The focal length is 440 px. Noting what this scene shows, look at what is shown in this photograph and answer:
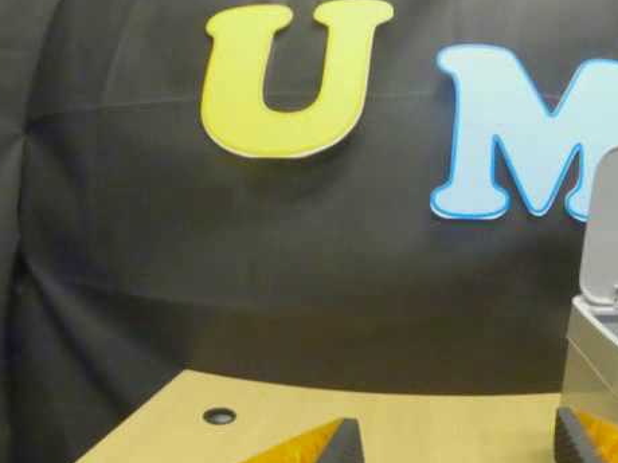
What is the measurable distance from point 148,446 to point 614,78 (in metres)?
1.066

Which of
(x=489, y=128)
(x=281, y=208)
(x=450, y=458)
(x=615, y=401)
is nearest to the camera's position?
(x=615, y=401)

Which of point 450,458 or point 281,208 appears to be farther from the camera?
point 281,208

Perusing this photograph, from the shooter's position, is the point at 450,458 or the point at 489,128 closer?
the point at 450,458

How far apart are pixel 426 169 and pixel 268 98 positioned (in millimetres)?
320

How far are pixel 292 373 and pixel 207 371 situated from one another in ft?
0.602

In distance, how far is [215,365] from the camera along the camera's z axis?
817mm

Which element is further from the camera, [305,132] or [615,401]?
[305,132]

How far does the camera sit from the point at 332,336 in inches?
29.60

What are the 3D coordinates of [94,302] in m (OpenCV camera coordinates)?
(-0.499, 0.171, 0.879)

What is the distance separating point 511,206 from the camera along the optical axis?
65.8cm

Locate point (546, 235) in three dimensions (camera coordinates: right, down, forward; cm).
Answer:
(39.8, 0.8, 64.6)

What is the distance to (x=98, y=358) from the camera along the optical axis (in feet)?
2.939

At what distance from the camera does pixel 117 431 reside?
1.944 ft

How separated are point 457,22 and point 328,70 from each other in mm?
253

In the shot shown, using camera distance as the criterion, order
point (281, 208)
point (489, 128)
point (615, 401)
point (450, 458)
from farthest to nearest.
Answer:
point (281, 208) > point (489, 128) > point (450, 458) > point (615, 401)

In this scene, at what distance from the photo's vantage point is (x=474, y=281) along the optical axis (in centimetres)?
68.4

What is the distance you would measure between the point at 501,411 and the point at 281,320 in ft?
1.432

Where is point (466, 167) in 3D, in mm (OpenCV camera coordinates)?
(257, -123, 667)

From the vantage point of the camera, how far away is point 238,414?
2.250 ft

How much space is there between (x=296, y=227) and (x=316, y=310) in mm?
169

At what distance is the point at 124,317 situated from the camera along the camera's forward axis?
2.822 ft

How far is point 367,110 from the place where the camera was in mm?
706
